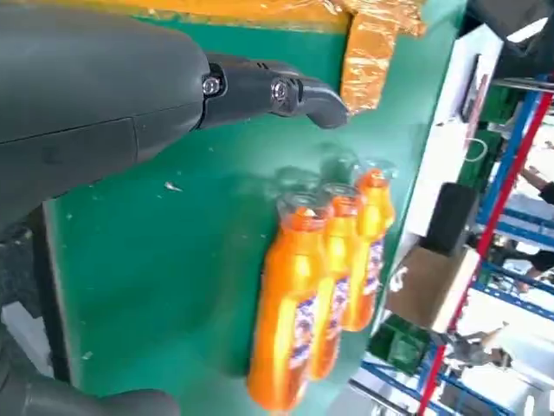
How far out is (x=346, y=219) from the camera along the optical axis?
49.5cm

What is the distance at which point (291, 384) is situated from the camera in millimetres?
482

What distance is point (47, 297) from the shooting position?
0.26 m

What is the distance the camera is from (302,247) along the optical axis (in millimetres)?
420

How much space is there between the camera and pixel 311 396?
83.2 cm

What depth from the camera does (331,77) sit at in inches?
17.62

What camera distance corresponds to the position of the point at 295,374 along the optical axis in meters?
0.48

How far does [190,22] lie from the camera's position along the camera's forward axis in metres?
0.27
